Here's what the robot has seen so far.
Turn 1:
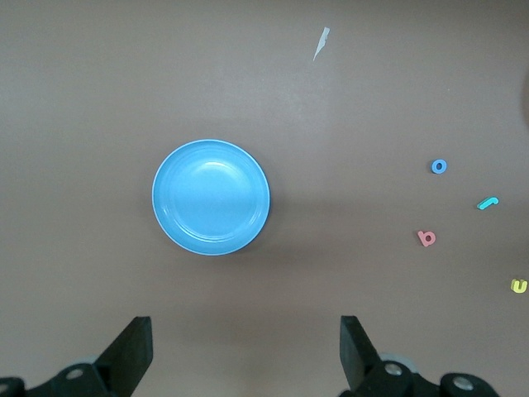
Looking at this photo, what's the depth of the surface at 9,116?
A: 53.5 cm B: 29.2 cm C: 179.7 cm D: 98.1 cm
A: 53.5 cm
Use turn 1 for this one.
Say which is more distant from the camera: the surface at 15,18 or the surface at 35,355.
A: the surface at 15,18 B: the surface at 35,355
B: the surface at 35,355
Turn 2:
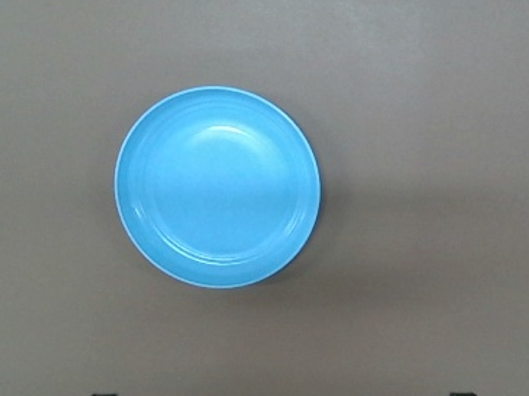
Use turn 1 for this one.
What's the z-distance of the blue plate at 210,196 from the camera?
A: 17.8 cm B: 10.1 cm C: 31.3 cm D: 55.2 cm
D: 55.2 cm
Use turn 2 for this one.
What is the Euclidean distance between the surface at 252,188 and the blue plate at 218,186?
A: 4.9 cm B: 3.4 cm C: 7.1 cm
B: 3.4 cm
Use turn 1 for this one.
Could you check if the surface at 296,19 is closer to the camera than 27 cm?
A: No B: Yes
A: No
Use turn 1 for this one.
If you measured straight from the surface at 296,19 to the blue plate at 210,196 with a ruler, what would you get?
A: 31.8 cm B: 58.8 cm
A: 31.8 cm
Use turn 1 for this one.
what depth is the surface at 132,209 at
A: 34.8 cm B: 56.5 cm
B: 56.5 cm
